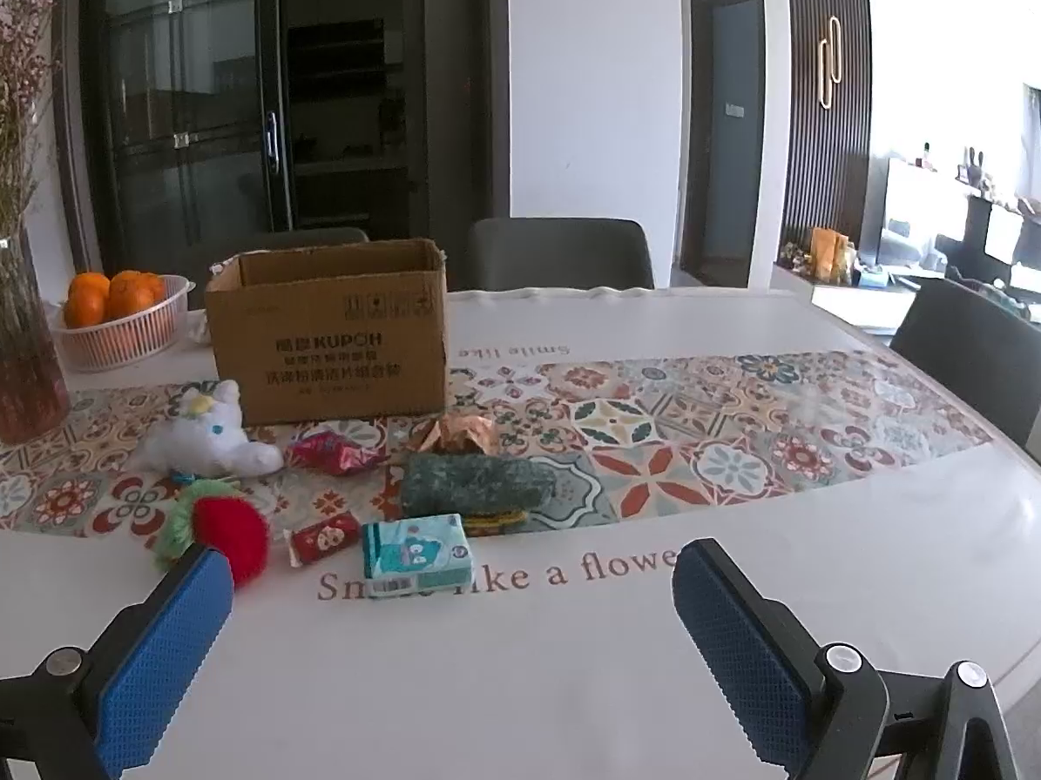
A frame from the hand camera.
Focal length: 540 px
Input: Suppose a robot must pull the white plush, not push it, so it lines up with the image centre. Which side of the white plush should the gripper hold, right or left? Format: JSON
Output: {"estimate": "right"}
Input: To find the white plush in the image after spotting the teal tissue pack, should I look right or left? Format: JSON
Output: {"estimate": "left"}
